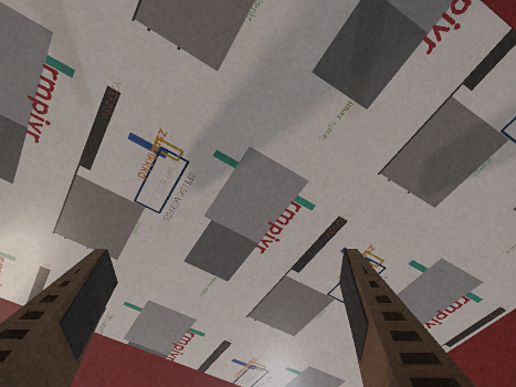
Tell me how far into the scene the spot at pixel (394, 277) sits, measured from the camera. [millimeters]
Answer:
About 152 millimeters from the camera.
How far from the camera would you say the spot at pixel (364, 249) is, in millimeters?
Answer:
Depth: 144 millimeters.
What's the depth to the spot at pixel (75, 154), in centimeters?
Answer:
Somewhere near 12.6 centimeters.
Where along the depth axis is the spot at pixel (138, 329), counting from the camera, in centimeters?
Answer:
Depth: 17.9 centimeters.
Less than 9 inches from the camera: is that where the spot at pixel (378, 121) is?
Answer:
Yes.
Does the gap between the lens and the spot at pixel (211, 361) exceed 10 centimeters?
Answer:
Yes.
